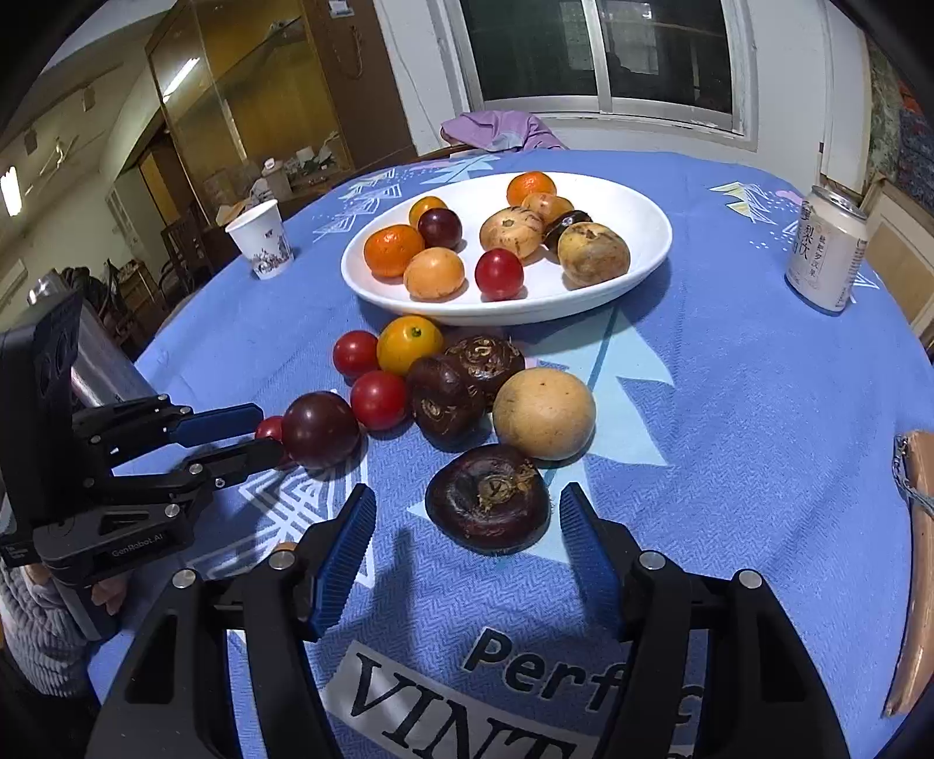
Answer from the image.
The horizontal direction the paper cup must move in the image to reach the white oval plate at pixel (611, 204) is right.
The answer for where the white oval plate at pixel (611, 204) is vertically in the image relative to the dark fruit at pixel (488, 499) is up.
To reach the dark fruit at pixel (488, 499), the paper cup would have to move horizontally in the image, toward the right.
